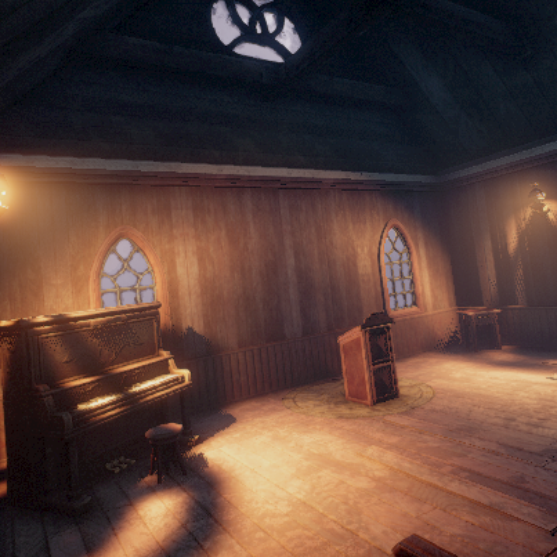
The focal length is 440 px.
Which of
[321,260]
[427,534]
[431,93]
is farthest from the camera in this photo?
[431,93]

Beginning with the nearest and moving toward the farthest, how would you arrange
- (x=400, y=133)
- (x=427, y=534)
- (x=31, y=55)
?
(x=427, y=534), (x=31, y=55), (x=400, y=133)

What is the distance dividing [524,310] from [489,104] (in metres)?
4.42

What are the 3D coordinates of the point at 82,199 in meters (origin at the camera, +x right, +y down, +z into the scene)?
(-2.98, -1.21, 6.56)

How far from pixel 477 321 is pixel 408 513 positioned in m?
6.86

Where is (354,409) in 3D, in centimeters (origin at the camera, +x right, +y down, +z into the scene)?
(109, 187, 654)

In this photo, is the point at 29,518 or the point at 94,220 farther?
the point at 94,220

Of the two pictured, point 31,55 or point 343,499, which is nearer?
point 343,499

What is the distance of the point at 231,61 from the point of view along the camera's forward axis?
7494 millimetres

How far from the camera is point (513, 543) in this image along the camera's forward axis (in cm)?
323

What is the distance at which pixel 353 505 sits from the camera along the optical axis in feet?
12.9

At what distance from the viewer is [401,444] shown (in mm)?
5157

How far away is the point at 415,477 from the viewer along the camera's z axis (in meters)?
4.32

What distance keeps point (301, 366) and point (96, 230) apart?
14.5ft

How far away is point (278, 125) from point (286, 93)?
2.02 ft

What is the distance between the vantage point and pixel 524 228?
9.56 meters

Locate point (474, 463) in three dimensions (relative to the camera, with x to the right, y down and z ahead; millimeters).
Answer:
(1912, 1792, 4502)

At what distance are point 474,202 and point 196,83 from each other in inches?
270

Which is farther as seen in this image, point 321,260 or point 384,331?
point 321,260

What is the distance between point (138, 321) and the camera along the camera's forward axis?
5.75m

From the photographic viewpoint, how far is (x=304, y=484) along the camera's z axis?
4417mm

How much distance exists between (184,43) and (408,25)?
4439 millimetres

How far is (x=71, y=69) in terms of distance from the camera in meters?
6.59
